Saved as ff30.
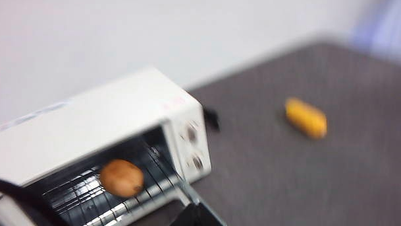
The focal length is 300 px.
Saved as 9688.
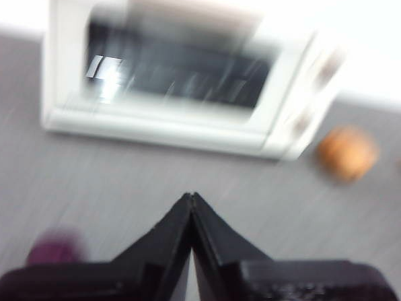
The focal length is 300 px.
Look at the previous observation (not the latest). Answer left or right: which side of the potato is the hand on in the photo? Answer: Right
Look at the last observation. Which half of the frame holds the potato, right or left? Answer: Right
